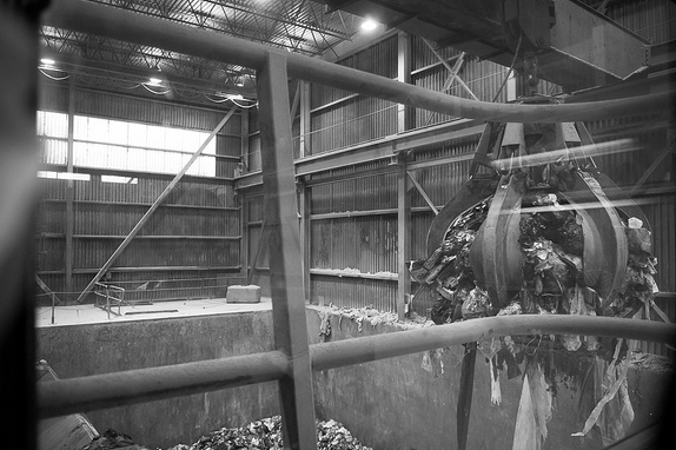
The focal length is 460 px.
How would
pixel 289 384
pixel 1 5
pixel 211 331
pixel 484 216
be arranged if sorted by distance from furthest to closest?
1. pixel 211 331
2. pixel 484 216
3. pixel 289 384
4. pixel 1 5

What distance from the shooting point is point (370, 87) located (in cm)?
128

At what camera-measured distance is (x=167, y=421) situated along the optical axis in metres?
7.53

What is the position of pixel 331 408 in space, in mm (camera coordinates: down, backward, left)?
(3183, -7904, 112)

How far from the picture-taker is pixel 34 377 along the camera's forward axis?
0.59 metres

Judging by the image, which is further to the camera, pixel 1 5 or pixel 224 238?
pixel 224 238

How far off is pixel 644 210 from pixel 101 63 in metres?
4.86

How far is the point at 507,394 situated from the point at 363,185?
5260 millimetres

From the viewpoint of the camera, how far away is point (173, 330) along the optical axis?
8252mm

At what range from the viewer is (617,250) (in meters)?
2.04

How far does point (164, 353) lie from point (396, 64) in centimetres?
713

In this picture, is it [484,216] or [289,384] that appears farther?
[484,216]

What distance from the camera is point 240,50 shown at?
41.2 inches

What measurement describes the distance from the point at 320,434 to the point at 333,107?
642 cm

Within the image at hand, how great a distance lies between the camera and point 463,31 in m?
2.65

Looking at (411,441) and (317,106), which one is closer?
(411,441)

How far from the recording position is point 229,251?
954cm

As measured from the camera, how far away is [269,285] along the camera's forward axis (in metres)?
1.12

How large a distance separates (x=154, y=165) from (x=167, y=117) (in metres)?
1.58

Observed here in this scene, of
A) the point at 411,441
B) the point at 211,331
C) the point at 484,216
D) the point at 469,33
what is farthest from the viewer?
the point at 211,331

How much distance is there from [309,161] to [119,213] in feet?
13.6

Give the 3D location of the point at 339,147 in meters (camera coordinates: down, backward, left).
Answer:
(-1.67, -9.95, -0.04)

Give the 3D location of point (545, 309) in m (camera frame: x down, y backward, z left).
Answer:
(0.37, -1.99, -0.91)
